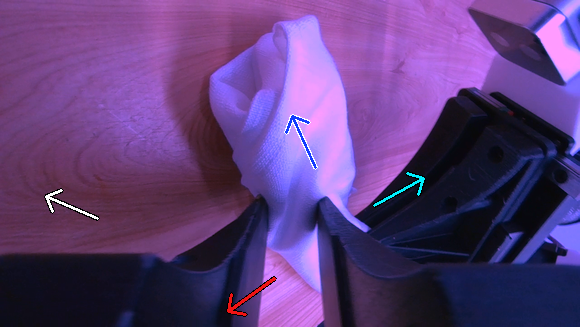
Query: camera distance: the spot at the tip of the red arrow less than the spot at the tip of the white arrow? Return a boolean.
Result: true
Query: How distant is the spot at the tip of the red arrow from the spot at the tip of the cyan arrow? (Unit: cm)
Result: That's roughly 13.8 cm.
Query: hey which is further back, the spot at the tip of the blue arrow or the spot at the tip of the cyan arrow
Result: I think the spot at the tip of the cyan arrow.
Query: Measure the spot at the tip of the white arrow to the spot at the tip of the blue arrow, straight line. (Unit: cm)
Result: 9.0 cm or so.
